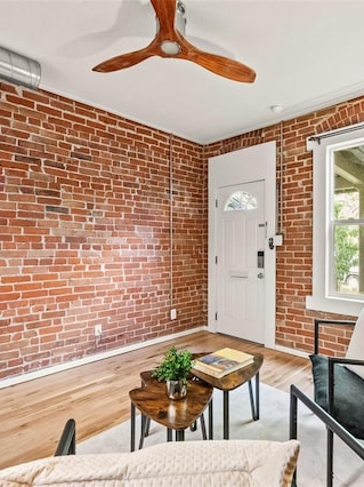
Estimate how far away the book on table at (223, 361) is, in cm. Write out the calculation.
Edge pixels: (191, 366), (254, 356)
True size ≈ 41.0 cm
Size in the image = √((254 - 191)² + (366 - 356)²) = 64 px
Focal length ≈ 300 px
Distance from the camera = focal length × true size / size in the image = 300 × 41.0 / 64 = 192.2 cm
